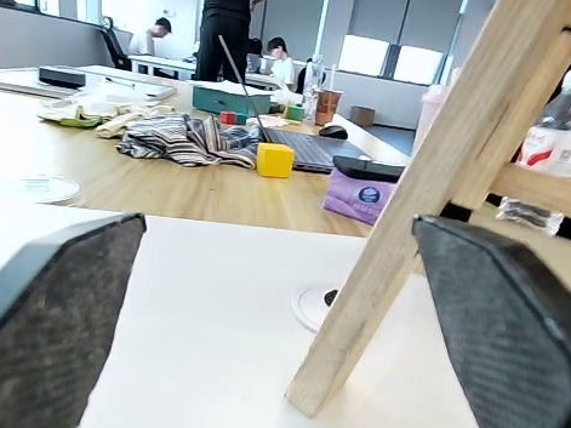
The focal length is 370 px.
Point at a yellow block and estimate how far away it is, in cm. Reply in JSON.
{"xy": [275, 158], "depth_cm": 56.3}
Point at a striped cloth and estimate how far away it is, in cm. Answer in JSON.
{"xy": [178, 137], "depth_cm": 55.7}
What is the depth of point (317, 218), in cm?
45.6
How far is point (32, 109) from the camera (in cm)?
68.6
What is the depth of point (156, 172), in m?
0.493
